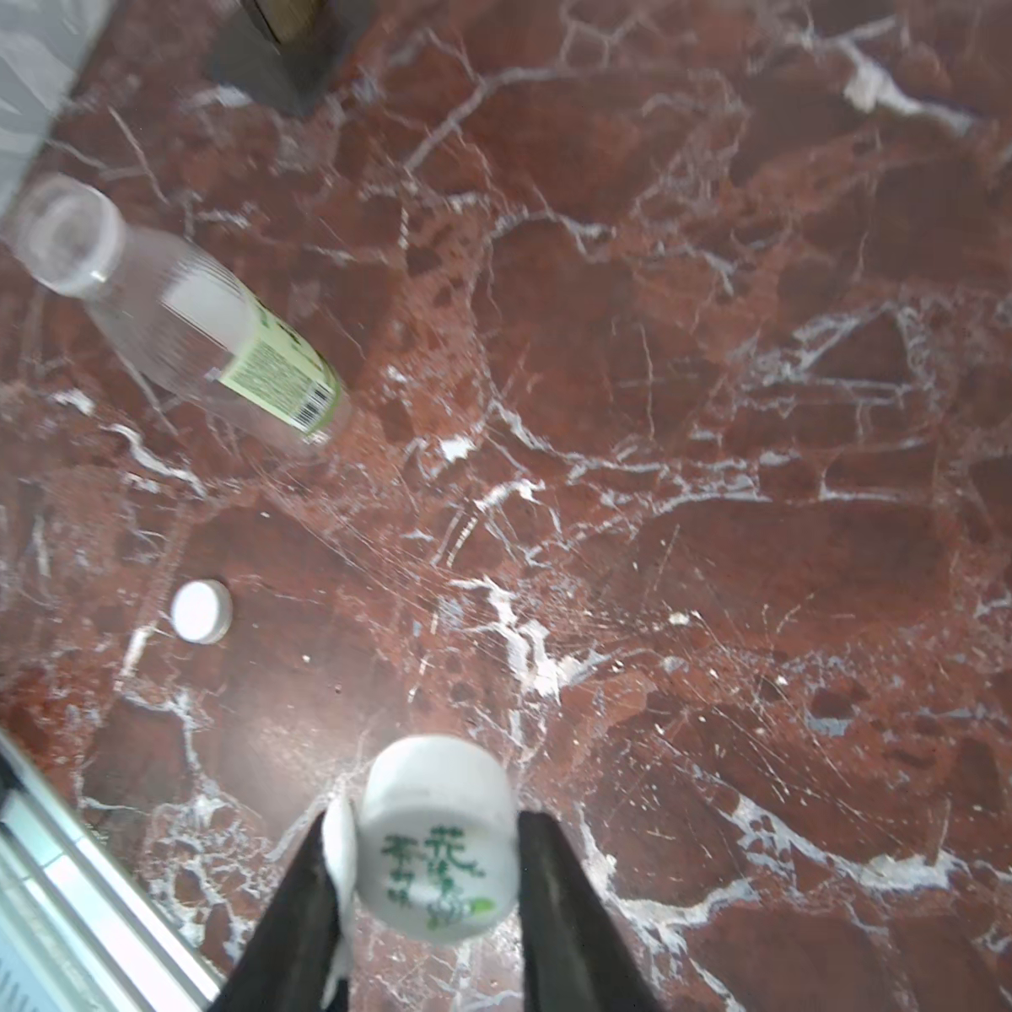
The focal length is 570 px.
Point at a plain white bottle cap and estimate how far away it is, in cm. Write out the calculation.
Pixel: (199, 613)
Opposite edges: (170, 611), (232, 611)
Size in pixels = 232 - 170 = 62 px
Physical size ≈ 4.5 cm
Depth = focal length * physical size / size in pixels = 570 * 4.5 / 62 = 41.4 cm
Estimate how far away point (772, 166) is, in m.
0.32
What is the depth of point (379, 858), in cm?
8.5
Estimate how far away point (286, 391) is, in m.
0.32
